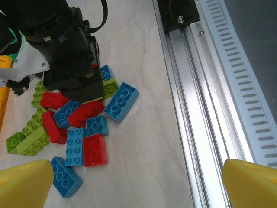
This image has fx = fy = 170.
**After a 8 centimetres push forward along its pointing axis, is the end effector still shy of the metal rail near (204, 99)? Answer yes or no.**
yes

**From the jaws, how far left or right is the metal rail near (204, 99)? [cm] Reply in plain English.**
The lateral shift required before the jaws line up with the metal rail near (204, 99) is 11.0 centimetres right.

